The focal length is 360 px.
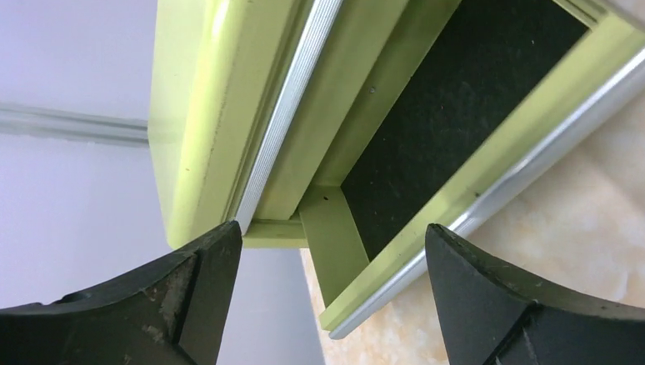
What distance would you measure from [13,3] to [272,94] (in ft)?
1.461

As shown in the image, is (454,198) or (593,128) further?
(454,198)

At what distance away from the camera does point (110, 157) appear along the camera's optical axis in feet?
1.847

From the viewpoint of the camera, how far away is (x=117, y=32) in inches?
18.98

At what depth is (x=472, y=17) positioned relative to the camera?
22.4cm

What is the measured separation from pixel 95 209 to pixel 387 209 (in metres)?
0.421

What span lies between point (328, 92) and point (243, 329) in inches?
14.21

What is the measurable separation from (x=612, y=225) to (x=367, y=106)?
177mm

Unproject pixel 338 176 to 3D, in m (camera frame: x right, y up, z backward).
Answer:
(0.016, 0.006, -0.347)

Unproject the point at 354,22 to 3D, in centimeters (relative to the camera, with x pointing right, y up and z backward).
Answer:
(1.6, 8.2, -18.4)

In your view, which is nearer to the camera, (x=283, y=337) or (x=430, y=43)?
(x=430, y=43)

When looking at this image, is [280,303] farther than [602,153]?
Yes

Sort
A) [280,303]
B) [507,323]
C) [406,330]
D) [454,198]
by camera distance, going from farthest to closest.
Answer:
[280,303]
[406,330]
[454,198]
[507,323]

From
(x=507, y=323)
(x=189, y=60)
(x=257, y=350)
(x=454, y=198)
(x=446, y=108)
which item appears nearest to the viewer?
(x=507, y=323)

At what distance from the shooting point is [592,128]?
0.408ft

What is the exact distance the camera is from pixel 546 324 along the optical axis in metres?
0.063

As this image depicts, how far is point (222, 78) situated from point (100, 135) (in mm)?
507

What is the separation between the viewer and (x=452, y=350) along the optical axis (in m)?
0.113

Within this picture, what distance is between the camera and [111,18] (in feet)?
1.533

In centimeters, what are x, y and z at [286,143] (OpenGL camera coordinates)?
(-2.4, 2.5, -23.7)

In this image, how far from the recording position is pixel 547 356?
62 mm

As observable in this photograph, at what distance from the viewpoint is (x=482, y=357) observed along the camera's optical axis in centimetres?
9.0

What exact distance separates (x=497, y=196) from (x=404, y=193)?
127mm
